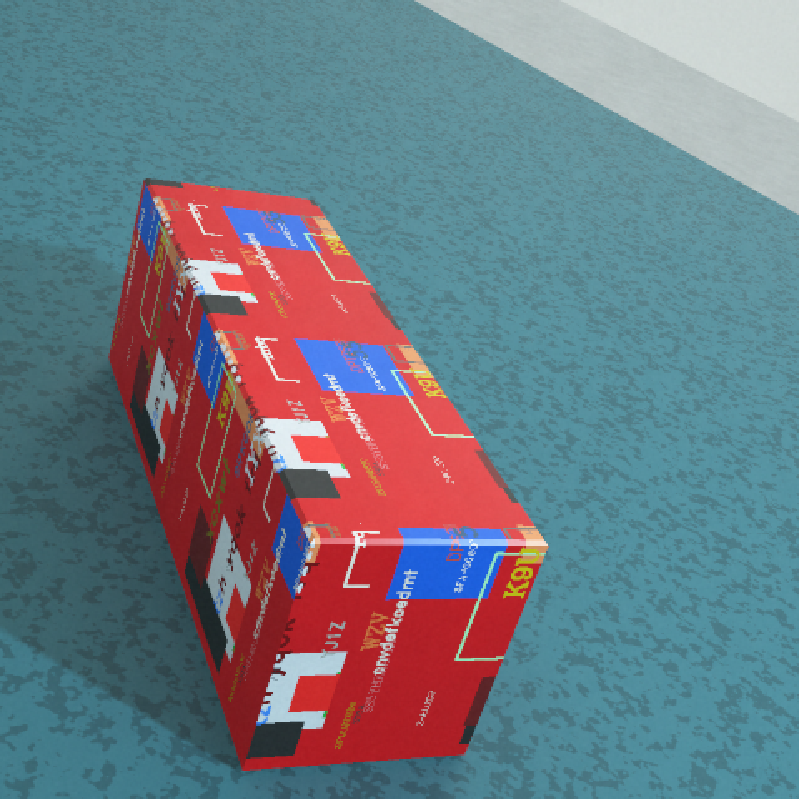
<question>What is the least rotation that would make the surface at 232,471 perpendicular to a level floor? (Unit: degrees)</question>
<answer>roughly 0°</answer>
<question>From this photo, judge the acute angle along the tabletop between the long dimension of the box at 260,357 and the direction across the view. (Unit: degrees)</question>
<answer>roughly 70°</answer>
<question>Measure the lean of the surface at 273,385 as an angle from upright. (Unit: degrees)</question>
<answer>roughly 90°</answer>
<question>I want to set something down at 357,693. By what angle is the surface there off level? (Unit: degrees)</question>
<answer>roughly 90°</answer>
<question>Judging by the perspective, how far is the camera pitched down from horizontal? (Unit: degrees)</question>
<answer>roughly 27°</answer>
